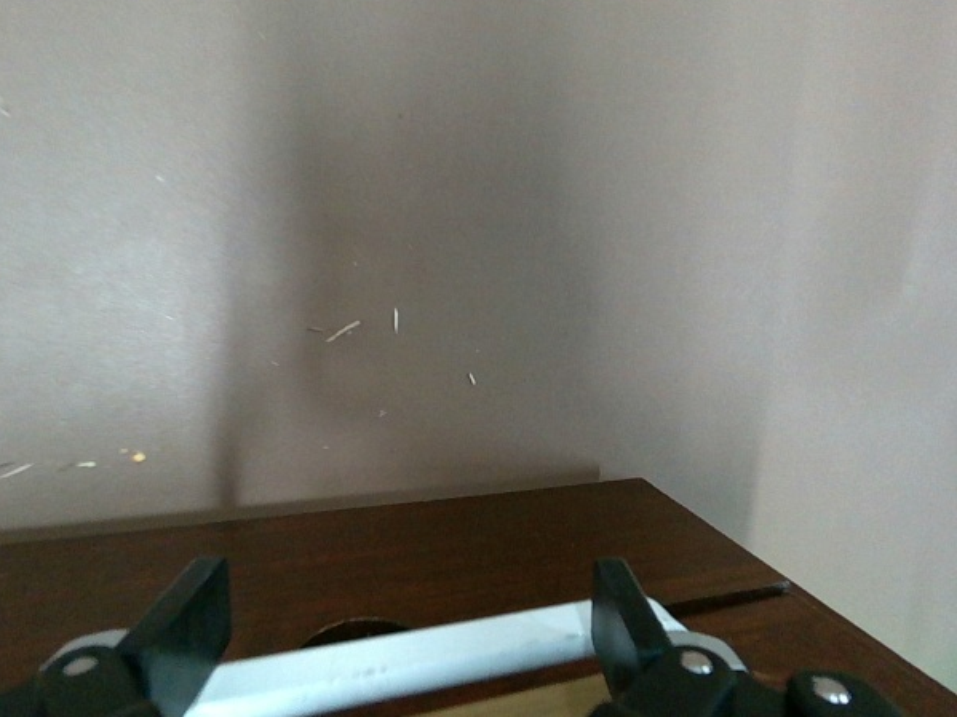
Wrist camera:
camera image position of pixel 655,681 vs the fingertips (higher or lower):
lower
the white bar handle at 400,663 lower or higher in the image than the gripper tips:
lower
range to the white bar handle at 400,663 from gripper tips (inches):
1
